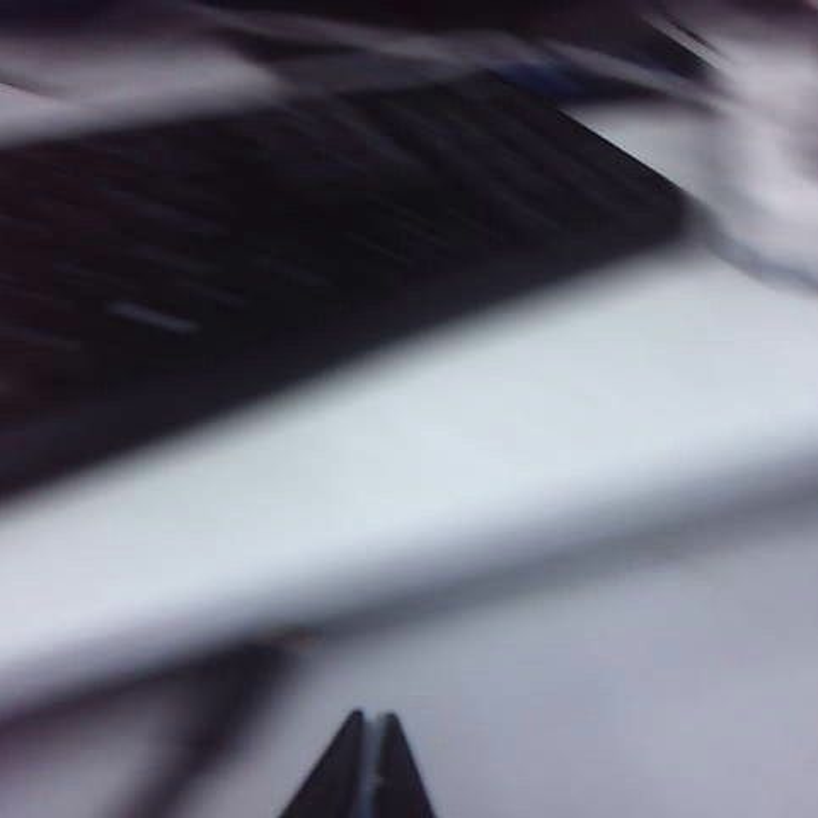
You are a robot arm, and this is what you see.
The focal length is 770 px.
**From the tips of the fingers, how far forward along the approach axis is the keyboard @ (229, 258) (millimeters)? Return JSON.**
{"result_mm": 162}

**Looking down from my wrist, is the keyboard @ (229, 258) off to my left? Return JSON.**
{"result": true}

